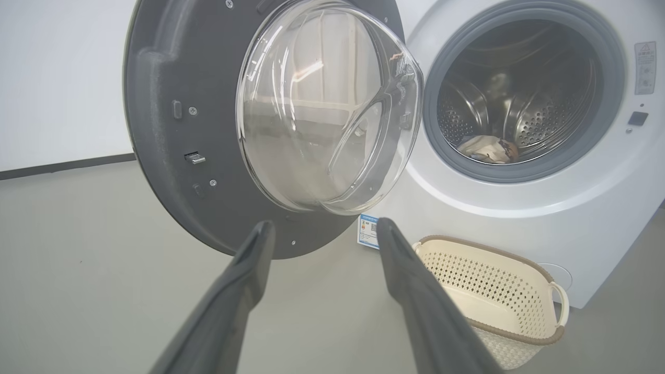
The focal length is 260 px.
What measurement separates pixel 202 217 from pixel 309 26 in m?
0.229

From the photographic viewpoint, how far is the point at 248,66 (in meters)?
0.242

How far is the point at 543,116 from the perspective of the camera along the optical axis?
66.8cm

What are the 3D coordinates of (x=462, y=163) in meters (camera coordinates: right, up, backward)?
(0.282, 0.050, -0.544)

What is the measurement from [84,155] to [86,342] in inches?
45.38

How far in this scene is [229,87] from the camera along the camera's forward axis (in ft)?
0.778

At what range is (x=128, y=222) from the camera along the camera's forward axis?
90.4cm

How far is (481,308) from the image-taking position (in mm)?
588

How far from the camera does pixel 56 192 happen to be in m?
1.101

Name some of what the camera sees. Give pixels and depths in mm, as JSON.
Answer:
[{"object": "basket", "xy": [500, 281], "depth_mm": 578}, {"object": "clothes", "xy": [488, 148], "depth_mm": 579}, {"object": "washing machine", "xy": [495, 207], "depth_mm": 545}, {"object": "door", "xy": [160, 129], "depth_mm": 207}]

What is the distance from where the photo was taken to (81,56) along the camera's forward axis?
41.45 inches

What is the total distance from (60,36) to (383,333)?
5.470 ft

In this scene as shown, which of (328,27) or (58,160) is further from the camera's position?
(58,160)

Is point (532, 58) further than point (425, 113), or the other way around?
point (532, 58)

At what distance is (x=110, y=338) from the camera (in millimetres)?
535

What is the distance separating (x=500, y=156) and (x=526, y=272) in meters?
0.262

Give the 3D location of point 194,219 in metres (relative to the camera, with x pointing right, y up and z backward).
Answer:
(-0.138, -0.033, -0.253)
